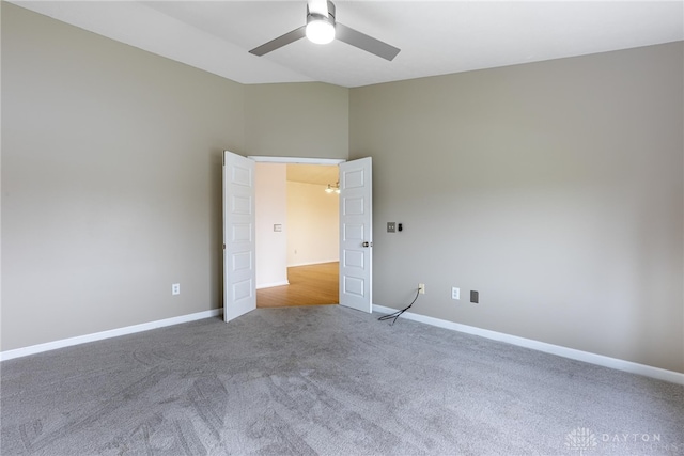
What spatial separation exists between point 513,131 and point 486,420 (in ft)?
8.44

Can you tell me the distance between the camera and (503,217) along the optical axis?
3.08 meters

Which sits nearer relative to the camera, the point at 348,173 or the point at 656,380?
the point at 656,380

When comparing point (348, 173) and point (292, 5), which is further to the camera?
point (348, 173)

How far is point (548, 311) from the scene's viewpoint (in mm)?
2869

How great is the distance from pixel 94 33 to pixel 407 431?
441 centimetres

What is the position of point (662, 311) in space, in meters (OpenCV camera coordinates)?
(2.56, 0.67, 2.42)

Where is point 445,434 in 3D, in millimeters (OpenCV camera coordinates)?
(598, 1197, 1755)

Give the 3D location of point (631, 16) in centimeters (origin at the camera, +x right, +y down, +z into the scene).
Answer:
(210, -154, 220)

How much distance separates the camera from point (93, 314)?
3.06m

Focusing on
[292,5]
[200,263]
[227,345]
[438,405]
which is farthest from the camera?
[200,263]

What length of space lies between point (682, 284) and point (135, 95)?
5304mm

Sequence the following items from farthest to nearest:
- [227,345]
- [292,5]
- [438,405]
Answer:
[227,345], [292,5], [438,405]

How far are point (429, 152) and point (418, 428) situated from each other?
2831 millimetres

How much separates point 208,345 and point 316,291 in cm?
256

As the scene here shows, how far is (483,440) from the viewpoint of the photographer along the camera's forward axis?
5.60 ft

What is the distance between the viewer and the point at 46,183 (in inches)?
110

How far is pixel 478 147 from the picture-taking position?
3.23m

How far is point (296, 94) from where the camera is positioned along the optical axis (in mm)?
4168

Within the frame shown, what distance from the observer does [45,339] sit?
9.23 ft

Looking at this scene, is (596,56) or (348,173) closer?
(596,56)

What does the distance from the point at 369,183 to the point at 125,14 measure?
9.72ft

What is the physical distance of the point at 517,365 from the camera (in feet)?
8.48
